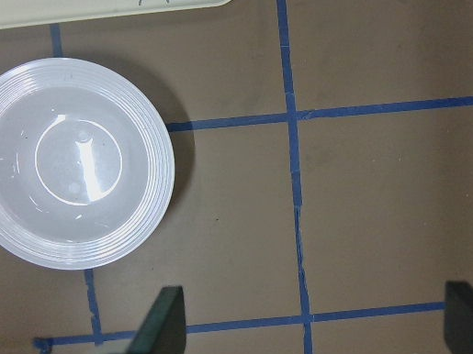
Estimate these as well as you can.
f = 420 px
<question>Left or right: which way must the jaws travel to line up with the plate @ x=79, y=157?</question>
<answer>left</answer>
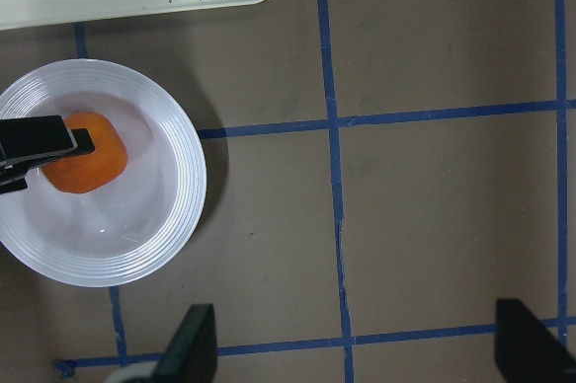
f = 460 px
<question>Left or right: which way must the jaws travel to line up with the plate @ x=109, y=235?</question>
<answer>left</answer>
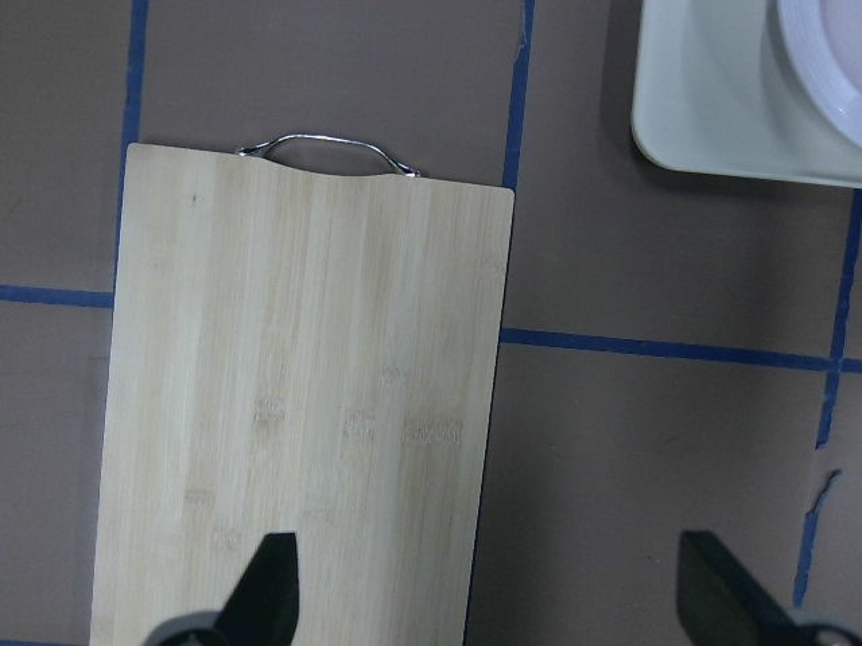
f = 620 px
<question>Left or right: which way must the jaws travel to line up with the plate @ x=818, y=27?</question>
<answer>right</answer>
